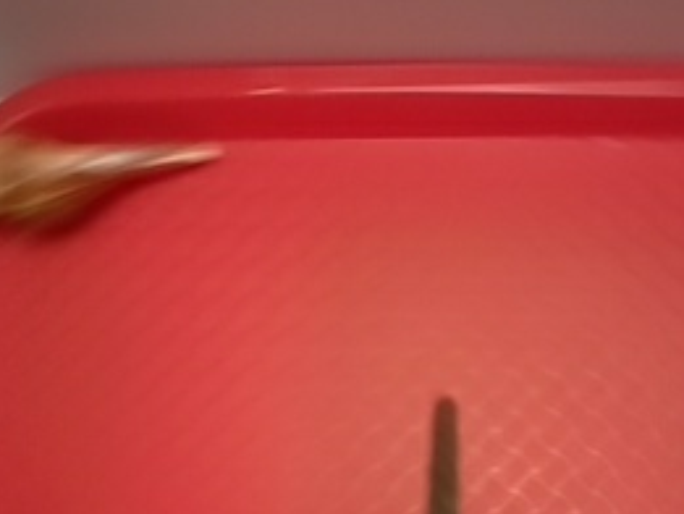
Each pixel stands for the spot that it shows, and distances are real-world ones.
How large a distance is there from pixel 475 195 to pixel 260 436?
0.327 ft

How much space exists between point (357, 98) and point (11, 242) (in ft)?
0.40

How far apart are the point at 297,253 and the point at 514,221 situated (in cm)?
6.8

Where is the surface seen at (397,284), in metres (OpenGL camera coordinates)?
(0.017, -0.008, -0.266)

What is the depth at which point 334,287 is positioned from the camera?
268mm

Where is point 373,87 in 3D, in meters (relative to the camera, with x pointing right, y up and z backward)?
(0.010, 0.054, -0.279)

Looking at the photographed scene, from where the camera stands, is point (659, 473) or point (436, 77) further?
point (436, 77)

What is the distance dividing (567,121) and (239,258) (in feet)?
0.37

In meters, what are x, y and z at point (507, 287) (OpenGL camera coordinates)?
(0.050, -0.009, -0.262)

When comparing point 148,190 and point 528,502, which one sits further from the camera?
point 148,190

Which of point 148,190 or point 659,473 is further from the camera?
point 148,190

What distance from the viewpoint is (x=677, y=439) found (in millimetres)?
241

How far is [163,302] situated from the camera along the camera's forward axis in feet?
0.90

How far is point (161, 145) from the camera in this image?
291 millimetres

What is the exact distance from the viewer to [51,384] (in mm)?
269

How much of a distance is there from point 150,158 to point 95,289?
0.149 ft

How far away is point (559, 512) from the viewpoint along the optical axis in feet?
0.78

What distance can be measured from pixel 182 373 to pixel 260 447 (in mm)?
34

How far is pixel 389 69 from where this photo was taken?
0.28 meters

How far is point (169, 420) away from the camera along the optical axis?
0.855 ft

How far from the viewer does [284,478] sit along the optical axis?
0.824 feet
